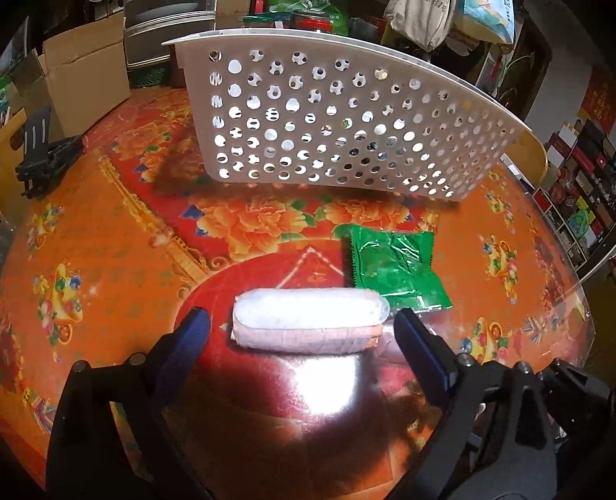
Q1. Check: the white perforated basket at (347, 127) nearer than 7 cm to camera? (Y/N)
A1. N.

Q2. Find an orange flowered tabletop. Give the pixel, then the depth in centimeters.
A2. (116, 238), 14.6 cm

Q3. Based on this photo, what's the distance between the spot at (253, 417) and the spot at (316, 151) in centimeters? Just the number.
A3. 16.8

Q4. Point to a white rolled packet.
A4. (308, 319)

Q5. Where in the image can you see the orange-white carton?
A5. Orange-white carton not visible.

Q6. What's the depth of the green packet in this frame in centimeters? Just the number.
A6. 14.9

